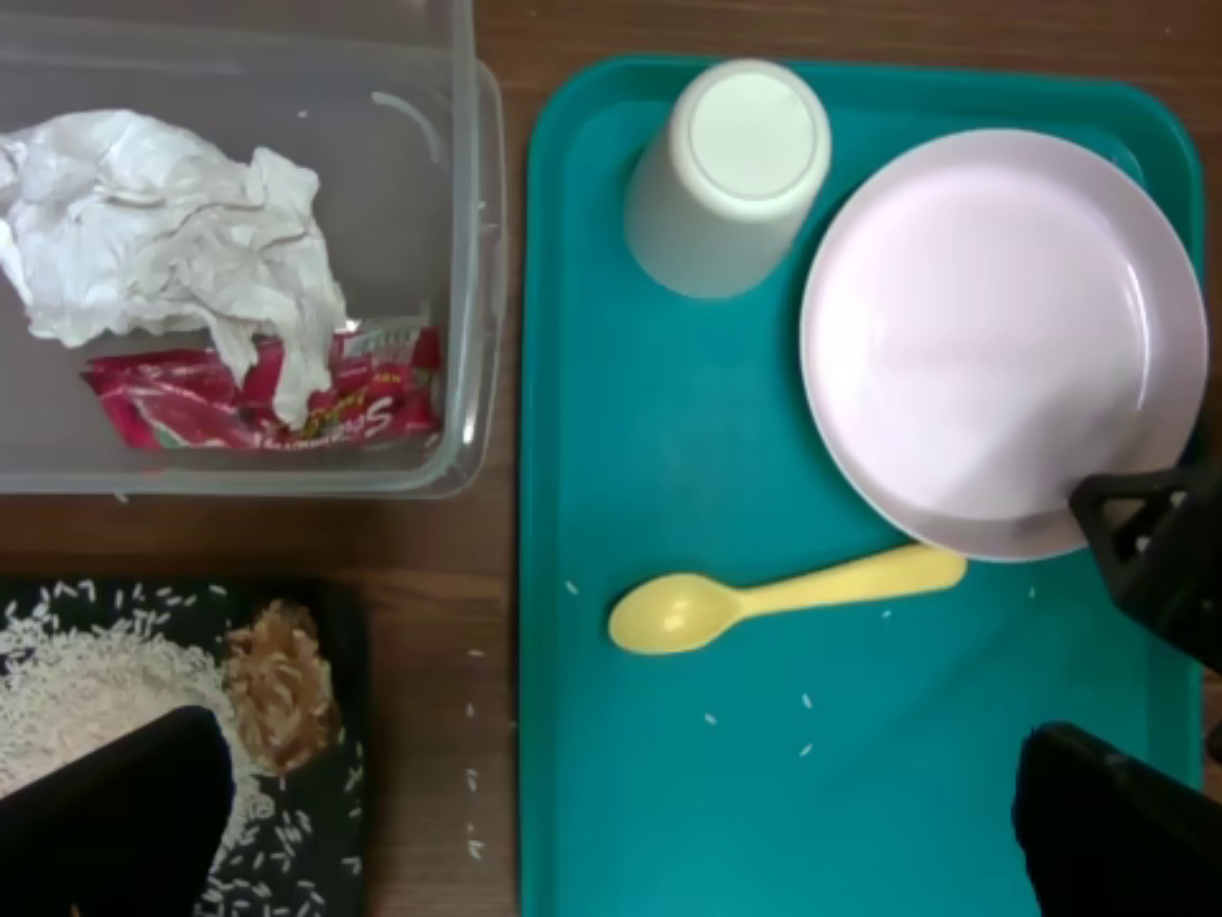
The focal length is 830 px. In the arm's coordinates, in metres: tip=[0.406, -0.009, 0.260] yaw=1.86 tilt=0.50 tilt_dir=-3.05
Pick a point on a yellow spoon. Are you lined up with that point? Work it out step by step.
Yellow spoon: pixel (683, 610)
Where the gripper would land: (561, 558)
Gap right in the picture ≈ 0.051 m
Gap up in the picture ≈ -0.020 m
Picture right, in the arm's axes = (cos(yaw), sin(yaw)) = (cos(1.86), sin(1.86)) = (-0.285, 0.958)
Picture up, in the arm's axes = (-sin(yaw), cos(yaw)) = (-0.958, -0.285)
Move = gap right · picture right + gap up · picture up = 0.051 · (-0.285, 0.958) + (-0.020) · (-0.958, -0.285) = (0.005, 0.055) m
New position = tip + move = (0.406, -0.009) + (0.005, 0.055) = (0.411, 0.046) m
Length of the move = √(0.005² + 0.055²) = 0.055 m
Lined up (within 0.02 m)? 0.055 ≥ 0.02, so no
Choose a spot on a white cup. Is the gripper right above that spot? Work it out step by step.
White cup: pixel (739, 154)
Where the gripper would land: (561, 558)
Gap right in the picture ≈ 0.056 m
Gap up in the picture ≈ 0.144 m
Picture right, in the arm's axes = (cos(yaw), sin(yaw)) = (cos(1.86), sin(1.86)) = (-0.285, 0.958)
Picture up, in the arm's axes = (-sin(yaw), cos(yaw)) = (-0.958, -0.285)
Move = gap right · picture right + gap up · picture up = 0.056 · (-0.285, 0.958) + 0.144 · (-0.958, -0.285) = (-0.154, 0.013) m
New position = tip + move = (0.406, -0.009) + (-0.154, 0.013) = (0.252, 0.004) m
Length of the move = √((-0.154)² + 0.013²) = 0.155 m
Lined up (within 0.02 m)? 0.155 ≥ 0.02, so no
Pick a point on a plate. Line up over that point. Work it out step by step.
Plate: pixel (1006, 319)
Where the gripper would land: (561, 558)
Gap right in the picture ≈ 0.201 m
Gap up in the picture ≈ 0.108 m
Picture right, in the arm's axes = (cos(yaw), sin(yaw)) = (cos(1.86), sin(1.86)) = (-0.285, 0.958)
Picture up, in the arm's axes = (-sin(yaw), cos(yaw)) = (-0.958, -0.285)
Move = gap right · picture right + gap up · picture up = 0.201 · (-0.285, 0.958) + 0.108 · (-0.958, -0.285) = (-0.161, 0.162) m
New position = tip + move = (0.406, -0.009) + (-0.161, 0.162) = (0.245, 0.153) m
Length of the move = √((-0.161)² + 0.162²) = 0.228 m
Lined up already (within 0.02 m)? 0.228 ≥ 0.02, so no
